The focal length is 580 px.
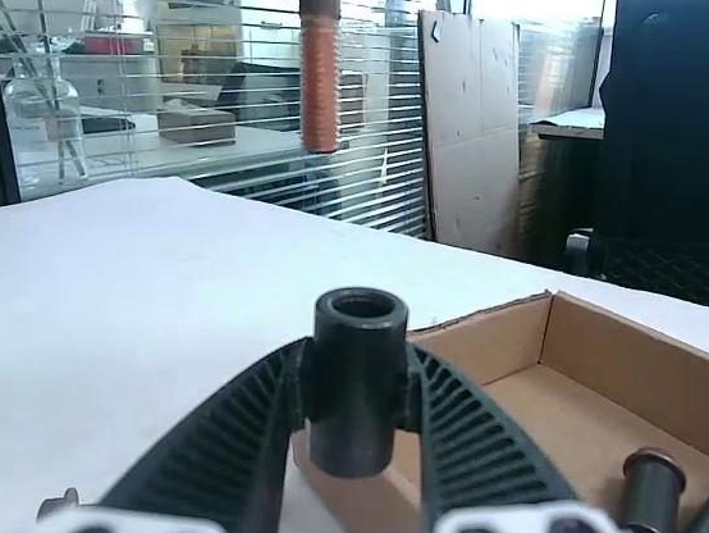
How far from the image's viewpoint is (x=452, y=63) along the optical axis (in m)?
1.17

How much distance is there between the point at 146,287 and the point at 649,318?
0.33m

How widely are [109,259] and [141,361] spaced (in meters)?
0.17

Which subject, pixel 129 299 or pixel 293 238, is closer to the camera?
pixel 129 299

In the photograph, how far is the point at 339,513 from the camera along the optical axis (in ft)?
0.68

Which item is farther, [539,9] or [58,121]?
[539,9]

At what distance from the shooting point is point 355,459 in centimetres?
12.7

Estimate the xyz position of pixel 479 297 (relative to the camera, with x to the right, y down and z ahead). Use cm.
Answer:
(8.6, 2.2, 39.5)

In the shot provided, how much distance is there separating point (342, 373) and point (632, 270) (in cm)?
68.8

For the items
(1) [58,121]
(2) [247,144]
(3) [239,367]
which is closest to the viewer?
(3) [239,367]

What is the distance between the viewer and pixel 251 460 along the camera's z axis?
0.09 meters

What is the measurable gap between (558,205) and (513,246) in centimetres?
22.4

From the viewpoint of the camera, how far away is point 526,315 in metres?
0.29

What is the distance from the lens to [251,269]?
43.3 cm

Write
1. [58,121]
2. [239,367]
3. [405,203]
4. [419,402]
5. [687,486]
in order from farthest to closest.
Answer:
[405,203] > [58,121] > [239,367] > [687,486] > [419,402]

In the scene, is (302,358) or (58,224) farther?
(58,224)

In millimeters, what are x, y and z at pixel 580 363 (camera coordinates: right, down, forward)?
(113, 48, 285)

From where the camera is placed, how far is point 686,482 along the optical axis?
0.21 m

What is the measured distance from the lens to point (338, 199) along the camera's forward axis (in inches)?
44.85

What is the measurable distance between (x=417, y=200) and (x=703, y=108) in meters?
0.73

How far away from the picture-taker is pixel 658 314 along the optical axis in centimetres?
37.5

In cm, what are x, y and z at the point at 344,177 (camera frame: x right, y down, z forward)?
(-1.9, -17.7, 114.6)

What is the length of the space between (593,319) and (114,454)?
221 mm
